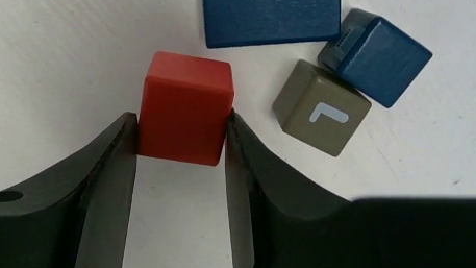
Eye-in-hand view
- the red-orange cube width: 1 inch
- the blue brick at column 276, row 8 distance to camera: 7 inches
